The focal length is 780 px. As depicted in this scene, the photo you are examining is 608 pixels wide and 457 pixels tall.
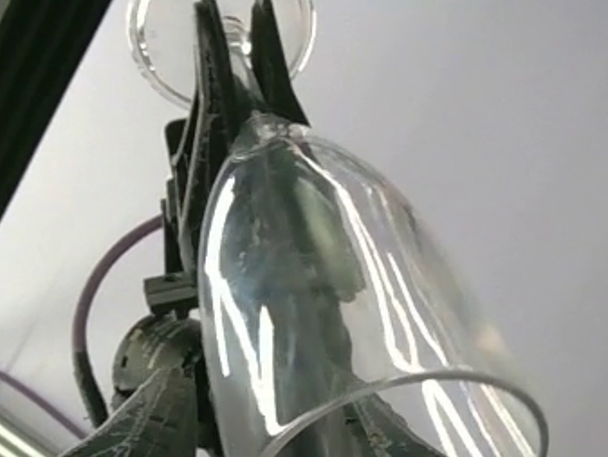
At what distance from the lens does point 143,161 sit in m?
0.801

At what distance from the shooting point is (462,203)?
74.5 cm

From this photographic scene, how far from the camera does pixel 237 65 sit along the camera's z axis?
23.9 cm

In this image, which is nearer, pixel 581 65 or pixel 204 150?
pixel 204 150

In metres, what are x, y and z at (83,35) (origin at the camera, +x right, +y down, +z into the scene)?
(-0.765, -0.665, 2.717)

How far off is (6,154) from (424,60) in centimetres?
224.5

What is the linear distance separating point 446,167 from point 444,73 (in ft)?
0.288

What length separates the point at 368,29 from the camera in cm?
76.3

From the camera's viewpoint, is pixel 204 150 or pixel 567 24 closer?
pixel 204 150

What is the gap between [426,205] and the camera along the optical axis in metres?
0.753

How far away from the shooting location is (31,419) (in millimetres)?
824

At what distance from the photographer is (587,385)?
2.367ft

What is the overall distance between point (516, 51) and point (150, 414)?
68.7 centimetres

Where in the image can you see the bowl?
(325,307)

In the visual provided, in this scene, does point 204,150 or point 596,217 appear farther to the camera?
point 596,217

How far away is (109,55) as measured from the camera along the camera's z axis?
0.811 m

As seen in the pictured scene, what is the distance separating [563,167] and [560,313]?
0.441 feet

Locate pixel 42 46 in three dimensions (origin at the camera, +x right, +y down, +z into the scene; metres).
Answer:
(-0.855, -0.591, 2.548)
